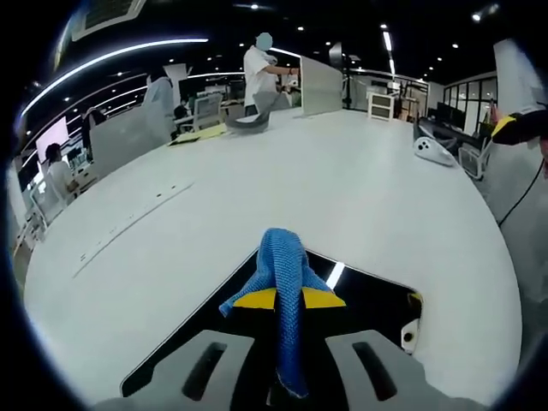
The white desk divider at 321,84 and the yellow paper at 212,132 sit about 30 inches from each other.
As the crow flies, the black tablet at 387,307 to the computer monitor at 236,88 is 258 inches.
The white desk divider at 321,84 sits 37 inches from the camera.
